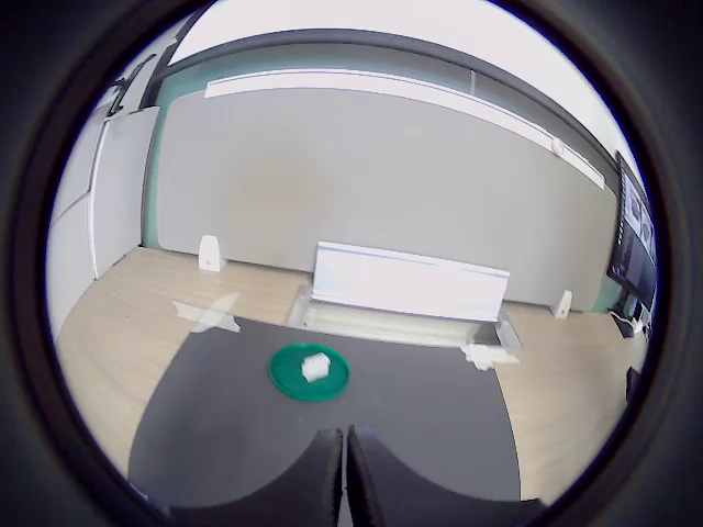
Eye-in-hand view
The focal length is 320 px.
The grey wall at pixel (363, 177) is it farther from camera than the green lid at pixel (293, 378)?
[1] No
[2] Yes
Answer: 2
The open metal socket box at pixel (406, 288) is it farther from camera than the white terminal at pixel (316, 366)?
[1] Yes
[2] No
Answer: 1
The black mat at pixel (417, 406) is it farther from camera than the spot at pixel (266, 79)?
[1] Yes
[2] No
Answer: 2
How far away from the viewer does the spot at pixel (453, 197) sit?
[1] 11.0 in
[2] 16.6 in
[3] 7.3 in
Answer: 2
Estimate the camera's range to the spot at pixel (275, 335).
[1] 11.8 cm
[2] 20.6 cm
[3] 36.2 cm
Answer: 3
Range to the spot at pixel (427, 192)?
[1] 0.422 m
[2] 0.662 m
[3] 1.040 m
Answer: 1
